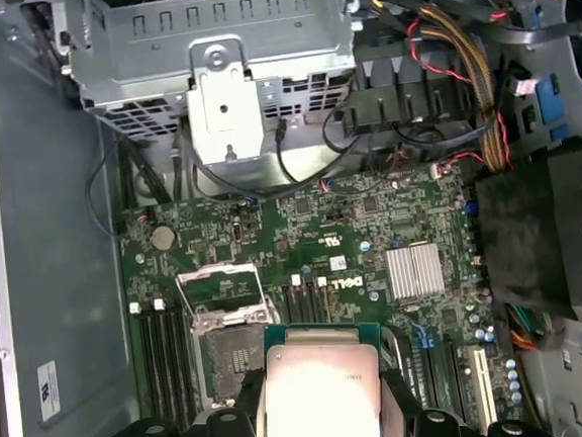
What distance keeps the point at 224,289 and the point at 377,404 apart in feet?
0.720

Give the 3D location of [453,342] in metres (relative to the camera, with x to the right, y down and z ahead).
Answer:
(0.137, 0.104, 0.334)

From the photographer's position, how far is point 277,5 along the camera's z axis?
27.8 centimetres

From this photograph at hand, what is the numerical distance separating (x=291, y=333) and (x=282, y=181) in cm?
22.3

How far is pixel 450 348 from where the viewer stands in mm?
333

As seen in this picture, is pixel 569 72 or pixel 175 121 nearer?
pixel 569 72

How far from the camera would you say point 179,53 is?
27.8 cm

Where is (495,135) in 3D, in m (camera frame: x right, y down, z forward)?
(0.144, -0.059, 0.277)

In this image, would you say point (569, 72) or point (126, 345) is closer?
point (569, 72)

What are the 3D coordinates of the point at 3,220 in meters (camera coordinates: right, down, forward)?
(-0.152, 0.001, 0.213)

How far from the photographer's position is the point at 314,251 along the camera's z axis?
348mm

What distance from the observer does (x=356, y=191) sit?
0.350m

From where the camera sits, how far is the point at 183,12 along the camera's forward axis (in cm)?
28.0

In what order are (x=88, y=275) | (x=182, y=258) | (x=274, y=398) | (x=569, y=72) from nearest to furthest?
1. (x=274, y=398)
2. (x=569, y=72)
3. (x=88, y=275)
4. (x=182, y=258)

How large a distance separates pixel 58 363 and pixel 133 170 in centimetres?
18.3

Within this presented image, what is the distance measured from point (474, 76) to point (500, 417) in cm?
27.5

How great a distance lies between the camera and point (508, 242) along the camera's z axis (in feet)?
0.925

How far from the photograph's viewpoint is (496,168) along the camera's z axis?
11.50 inches

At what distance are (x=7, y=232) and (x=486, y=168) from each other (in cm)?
32.4

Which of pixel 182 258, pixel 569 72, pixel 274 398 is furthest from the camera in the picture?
pixel 182 258

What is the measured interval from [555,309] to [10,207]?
32.5 cm

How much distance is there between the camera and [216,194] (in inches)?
13.89

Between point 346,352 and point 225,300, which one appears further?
point 225,300
